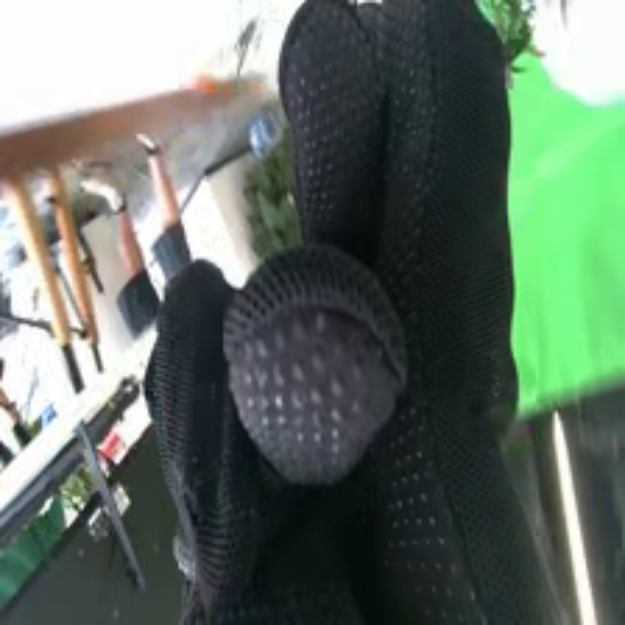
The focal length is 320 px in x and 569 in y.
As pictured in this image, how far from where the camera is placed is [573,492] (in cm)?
163.6

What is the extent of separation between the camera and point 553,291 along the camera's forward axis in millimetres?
1050

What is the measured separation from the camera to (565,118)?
0.937m

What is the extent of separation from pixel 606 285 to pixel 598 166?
222mm

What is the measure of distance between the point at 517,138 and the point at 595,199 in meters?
0.247

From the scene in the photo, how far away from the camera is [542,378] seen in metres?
1.122

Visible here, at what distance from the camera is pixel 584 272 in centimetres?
100.5

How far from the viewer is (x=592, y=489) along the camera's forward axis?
163.0cm

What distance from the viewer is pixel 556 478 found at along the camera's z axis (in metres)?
1.723

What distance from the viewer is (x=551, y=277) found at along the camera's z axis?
1.043 meters

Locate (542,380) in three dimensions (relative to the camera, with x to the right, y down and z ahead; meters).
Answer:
(0.815, 0.144, 1.123)

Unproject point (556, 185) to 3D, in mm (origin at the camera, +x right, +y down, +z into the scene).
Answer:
(757, -220, 982)

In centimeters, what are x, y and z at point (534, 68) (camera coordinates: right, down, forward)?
(65.6, -40.8, 93.8)

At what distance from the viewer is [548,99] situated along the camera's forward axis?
37.08 inches
